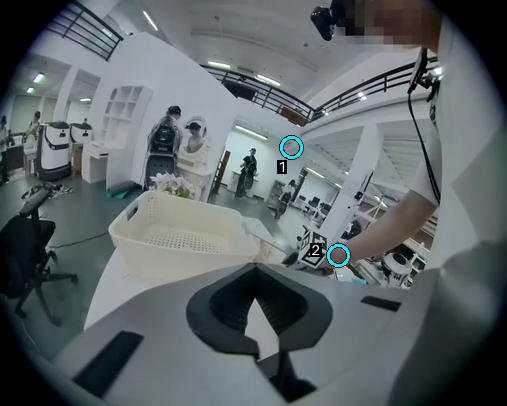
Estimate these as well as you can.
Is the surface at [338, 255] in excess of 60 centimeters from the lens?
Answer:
Nope.
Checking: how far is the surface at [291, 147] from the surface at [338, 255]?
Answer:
Around 446.2 centimeters.
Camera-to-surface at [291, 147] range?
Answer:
Around 398.9 centimeters.
